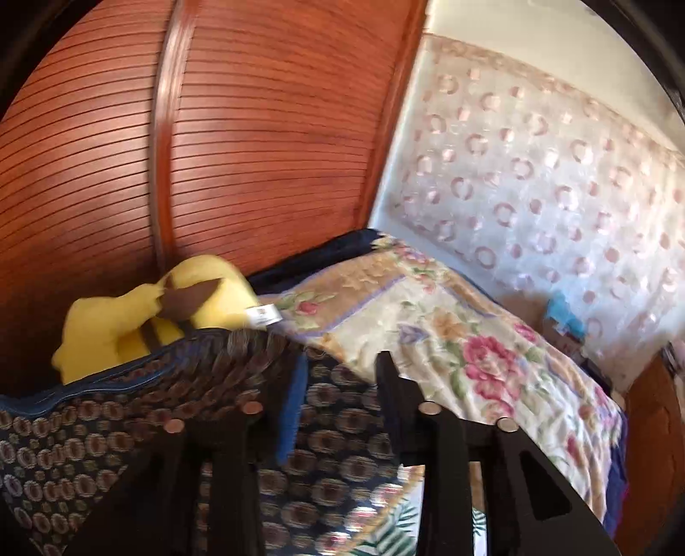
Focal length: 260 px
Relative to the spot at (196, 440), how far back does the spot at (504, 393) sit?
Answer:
53.0 centimeters
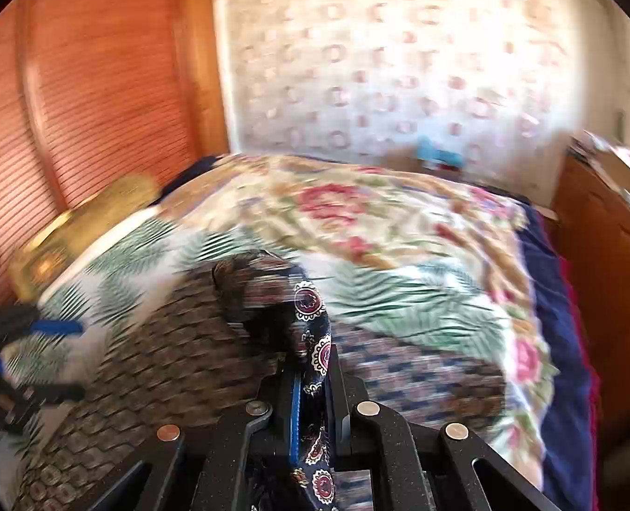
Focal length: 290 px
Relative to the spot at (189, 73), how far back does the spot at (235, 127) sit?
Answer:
113.0 centimeters
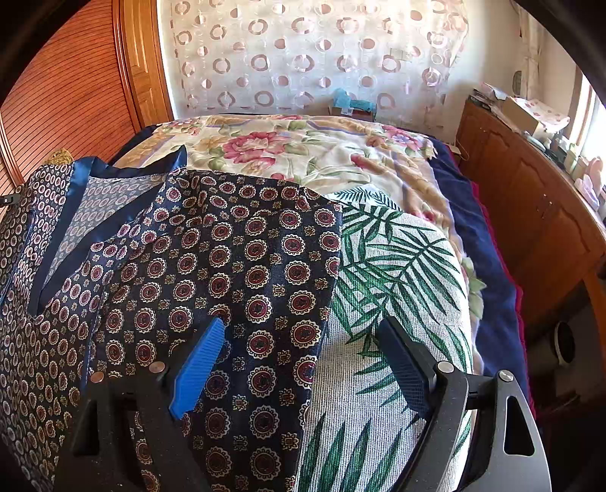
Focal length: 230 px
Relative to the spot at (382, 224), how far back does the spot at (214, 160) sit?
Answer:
59.7 centimeters
